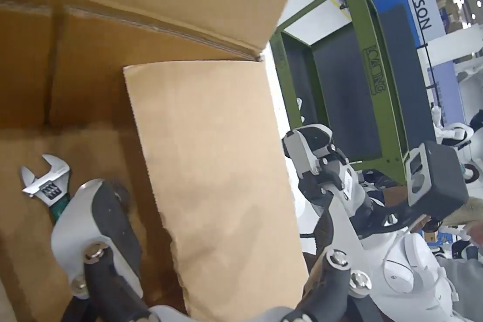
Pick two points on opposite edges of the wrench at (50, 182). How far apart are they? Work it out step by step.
True size ≈ 4.0 cm
Edge pixels: (36, 196), (68, 165)
Size in the image = √((68 − 36)² + (196 − 165)²) = 45 px
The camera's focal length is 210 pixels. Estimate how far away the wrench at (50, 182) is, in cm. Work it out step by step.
Depth = focal length × true size / size in the image = 210 × 4.0 / 45 = 18.7 cm
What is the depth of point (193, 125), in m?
0.158
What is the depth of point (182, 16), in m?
0.126
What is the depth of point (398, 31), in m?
0.942
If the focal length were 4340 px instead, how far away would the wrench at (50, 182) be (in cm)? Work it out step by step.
Depth = focal length × true size / size in the image = 4340 × 4.0 / 45 = 385.8 cm
